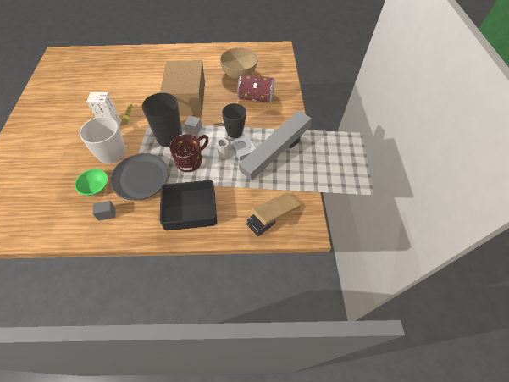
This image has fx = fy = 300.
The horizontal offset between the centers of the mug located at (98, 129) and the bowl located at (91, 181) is 0.12 meters.
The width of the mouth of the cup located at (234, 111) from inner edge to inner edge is 0.06 meters.
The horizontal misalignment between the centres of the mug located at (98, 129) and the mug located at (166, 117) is 0.17 meters.
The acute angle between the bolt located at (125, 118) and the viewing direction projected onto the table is 1°.
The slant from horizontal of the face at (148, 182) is 0°.
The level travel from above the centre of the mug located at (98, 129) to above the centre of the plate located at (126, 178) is 0.14 meters.
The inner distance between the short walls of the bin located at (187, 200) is 0.13 meters.
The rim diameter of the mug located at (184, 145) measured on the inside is 0.08 meters.
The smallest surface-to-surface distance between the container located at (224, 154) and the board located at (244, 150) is 0.02 meters.
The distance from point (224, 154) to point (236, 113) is 0.14 meters.
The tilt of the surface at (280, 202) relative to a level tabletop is 21°.
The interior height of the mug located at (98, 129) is 0.08 meters.
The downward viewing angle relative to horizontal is 56°.
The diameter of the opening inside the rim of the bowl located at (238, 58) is 0.12 meters.
